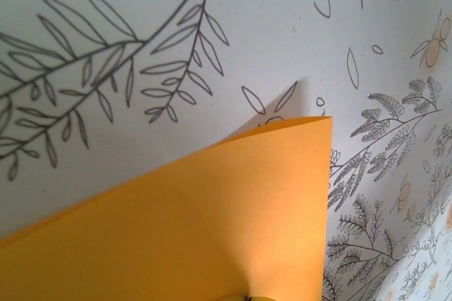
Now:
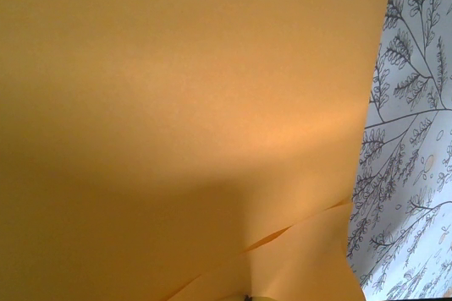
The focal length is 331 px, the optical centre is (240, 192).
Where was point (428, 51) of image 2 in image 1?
[376, 243]
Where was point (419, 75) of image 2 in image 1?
[369, 261]
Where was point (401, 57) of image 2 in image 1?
[351, 264]
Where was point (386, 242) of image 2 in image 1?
out of view
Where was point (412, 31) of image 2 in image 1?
[359, 245]
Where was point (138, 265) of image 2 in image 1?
out of view
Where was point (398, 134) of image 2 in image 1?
out of view
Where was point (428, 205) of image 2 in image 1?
out of view
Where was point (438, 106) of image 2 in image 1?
[391, 263]
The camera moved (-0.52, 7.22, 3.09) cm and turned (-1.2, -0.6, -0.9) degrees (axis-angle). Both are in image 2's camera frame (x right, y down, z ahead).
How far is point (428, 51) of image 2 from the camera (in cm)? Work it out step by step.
Same point in image 1: (376, 243)
Lens distortion: small
Corrected for the turn = (376, 243) rotated by (1.2, 0.6, 0.9) degrees = (379, 238)
Parallax in y = 238 - 51 = 187 px
Pixels from centre = 238 - 192 = 46 px
Depth = (focal length * move down - pixels from centre * move ahead) / parallax = (331 * 7.22 - 46 * 3.09) / 187 = (2389.82 - 142.14) / 187 = 2247.68 / 187 = 12.0 cm
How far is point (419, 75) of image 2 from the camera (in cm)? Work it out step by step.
Same point in image 1: (369, 261)
Lens distortion: small
Corrected for the turn = (369, 261) rotated by (1.2, 0.6, 0.9) degrees = (371, 256)
Parallax in y = 256 - 75 = 181 px
Pixels from centre = 256 - 192 = 64 px
Depth = (focal length * move down - pixels from centre * move ahead) / parallax = (331 * 7.22 - 64 * 3.09) / 181 = (2389.82 - 197.76) / 181 = 2192.06 / 181 = 12.1 cm
